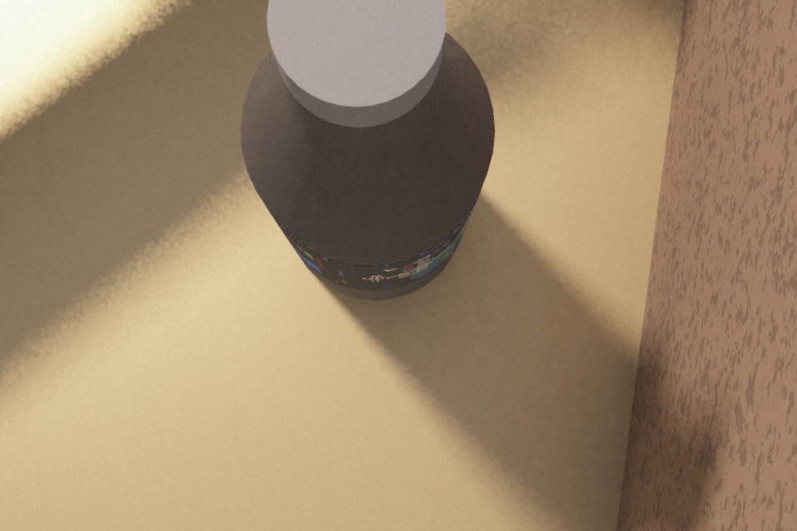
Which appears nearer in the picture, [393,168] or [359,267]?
[393,168]

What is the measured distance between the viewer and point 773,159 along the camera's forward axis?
312 mm

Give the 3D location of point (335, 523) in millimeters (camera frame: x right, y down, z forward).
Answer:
(-21, 85, 446)

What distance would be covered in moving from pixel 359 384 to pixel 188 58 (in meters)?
0.125

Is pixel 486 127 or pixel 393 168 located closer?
pixel 393 168

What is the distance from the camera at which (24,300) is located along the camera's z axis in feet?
1.487

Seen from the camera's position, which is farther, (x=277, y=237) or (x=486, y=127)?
(x=277, y=237)

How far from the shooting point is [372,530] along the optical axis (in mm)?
446

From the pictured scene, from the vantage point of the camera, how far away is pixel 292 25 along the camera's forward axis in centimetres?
22.7

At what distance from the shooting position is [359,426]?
0.449m

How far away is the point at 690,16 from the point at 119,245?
0.672 feet

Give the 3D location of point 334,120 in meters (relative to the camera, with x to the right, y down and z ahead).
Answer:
(-0.011, -0.026, 0.240)

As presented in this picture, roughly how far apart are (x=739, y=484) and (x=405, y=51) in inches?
5.30

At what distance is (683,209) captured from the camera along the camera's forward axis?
1.349 feet

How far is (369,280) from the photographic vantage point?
0.380 m

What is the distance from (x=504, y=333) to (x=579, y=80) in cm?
9.0

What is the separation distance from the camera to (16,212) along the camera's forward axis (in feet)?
1.497

